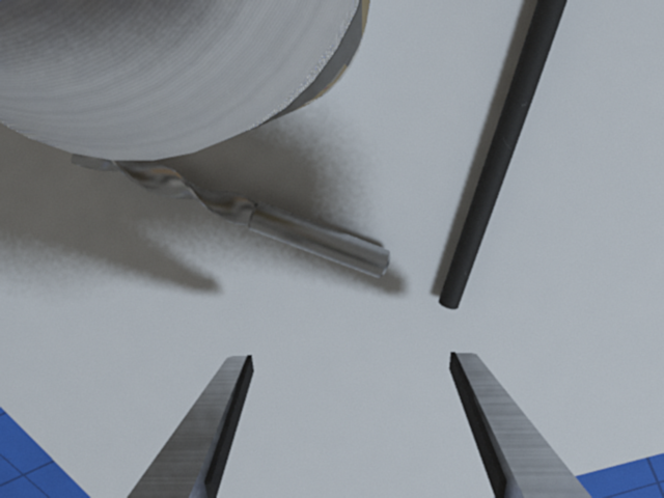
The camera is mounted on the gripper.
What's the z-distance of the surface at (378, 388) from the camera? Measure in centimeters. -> Approximately 14 cm
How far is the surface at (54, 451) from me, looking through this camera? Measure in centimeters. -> Approximately 16 cm
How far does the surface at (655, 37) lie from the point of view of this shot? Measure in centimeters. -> Approximately 10 cm
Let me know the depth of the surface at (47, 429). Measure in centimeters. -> Approximately 16 cm
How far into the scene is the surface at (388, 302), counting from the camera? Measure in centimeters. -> Approximately 13 cm
